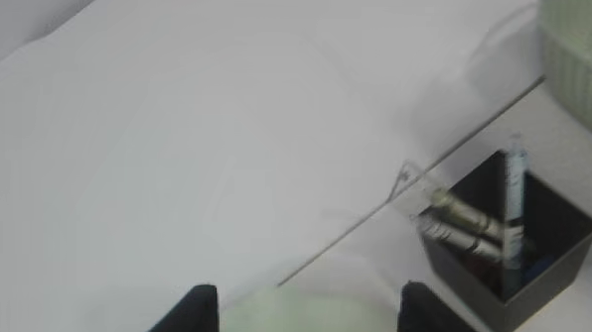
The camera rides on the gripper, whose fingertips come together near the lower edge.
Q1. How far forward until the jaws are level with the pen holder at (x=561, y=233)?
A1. 171 mm

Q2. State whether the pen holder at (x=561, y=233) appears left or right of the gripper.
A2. right

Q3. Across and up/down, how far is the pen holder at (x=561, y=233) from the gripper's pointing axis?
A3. right 157 mm, then down 59 mm

